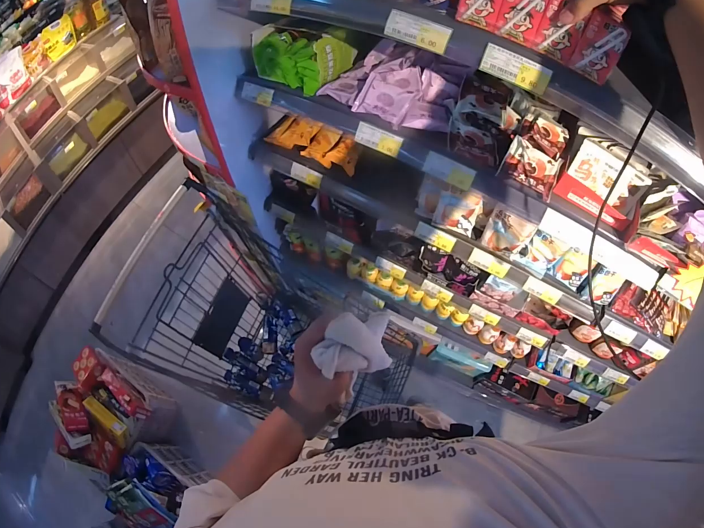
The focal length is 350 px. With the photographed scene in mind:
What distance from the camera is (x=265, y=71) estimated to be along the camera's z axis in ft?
1.972

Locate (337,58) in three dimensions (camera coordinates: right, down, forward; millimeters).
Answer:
(-37, -376, 557)

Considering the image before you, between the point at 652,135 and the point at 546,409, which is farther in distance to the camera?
the point at 546,409

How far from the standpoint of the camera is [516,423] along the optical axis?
1368mm

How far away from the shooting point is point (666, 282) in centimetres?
41.6

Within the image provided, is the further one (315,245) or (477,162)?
(315,245)

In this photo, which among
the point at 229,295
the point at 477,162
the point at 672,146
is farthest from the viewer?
the point at 229,295

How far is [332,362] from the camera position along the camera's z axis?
1.316ft

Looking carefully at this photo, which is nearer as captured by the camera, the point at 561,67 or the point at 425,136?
the point at 561,67

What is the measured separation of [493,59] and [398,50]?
260 millimetres

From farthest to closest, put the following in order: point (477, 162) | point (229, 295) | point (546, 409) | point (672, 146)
point (546, 409) > point (229, 295) > point (477, 162) > point (672, 146)

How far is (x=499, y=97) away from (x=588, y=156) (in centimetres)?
19.2

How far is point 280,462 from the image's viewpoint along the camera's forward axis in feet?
1.270

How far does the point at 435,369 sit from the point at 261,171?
1.055 meters

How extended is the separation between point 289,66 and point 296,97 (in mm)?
63

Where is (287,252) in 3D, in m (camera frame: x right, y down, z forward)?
(-0.232, -0.042, 1.239)

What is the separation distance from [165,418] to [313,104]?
1.441m

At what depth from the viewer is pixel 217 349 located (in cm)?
100.6

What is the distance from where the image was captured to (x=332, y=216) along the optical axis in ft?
2.936

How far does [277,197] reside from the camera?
100.5 cm

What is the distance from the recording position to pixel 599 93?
29.2 centimetres

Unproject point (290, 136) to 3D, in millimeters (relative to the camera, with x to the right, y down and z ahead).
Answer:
(-145, -285, 742)

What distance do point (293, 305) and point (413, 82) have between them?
910 mm
